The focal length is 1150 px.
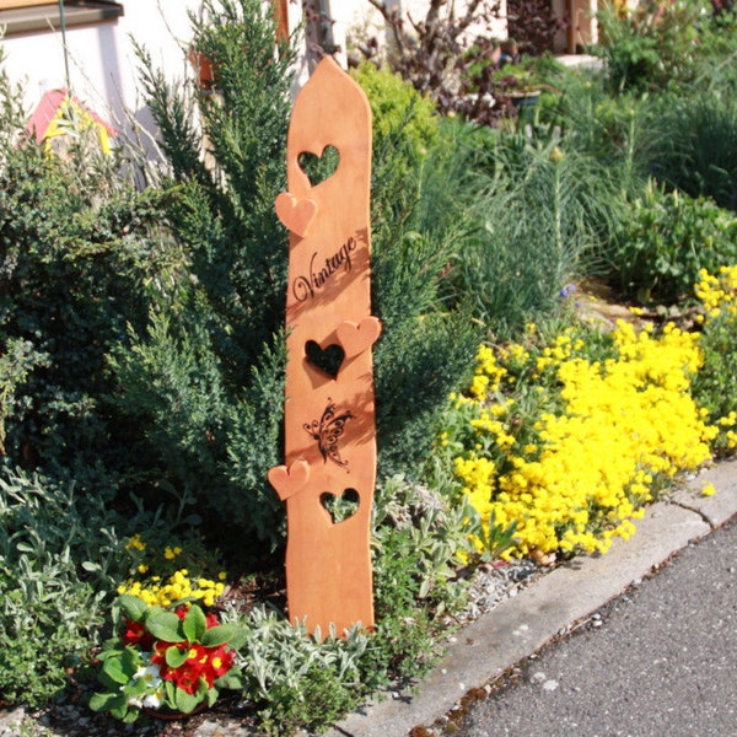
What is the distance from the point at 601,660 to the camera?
12.2 ft

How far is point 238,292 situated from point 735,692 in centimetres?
197

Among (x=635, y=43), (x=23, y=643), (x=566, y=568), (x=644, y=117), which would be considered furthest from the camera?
(x=635, y=43)

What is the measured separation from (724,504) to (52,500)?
260 centimetres

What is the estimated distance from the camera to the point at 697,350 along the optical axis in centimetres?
520

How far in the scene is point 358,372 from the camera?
336cm

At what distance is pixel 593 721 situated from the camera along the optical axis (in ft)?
11.3

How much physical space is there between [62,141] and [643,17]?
19.4ft

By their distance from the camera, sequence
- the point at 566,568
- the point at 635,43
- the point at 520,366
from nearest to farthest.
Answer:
1. the point at 566,568
2. the point at 520,366
3. the point at 635,43

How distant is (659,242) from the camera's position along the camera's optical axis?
19.9ft

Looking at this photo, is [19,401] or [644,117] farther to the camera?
[644,117]

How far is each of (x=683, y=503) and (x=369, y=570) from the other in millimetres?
1707

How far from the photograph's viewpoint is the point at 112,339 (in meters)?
3.84

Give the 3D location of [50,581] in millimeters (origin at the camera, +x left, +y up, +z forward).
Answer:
(986, -662, 3580)

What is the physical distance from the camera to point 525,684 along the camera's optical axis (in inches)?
141

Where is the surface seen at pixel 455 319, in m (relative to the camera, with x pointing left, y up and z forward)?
(-0.28, 0.15, 3.67)

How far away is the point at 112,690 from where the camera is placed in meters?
3.26

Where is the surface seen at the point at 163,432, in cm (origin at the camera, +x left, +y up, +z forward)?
(62, -20, 350)

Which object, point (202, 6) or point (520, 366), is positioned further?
point (520, 366)

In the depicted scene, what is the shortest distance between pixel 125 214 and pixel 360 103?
1002mm

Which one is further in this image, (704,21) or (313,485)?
(704,21)

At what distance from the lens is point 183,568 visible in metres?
3.71

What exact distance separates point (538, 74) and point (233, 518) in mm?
6081
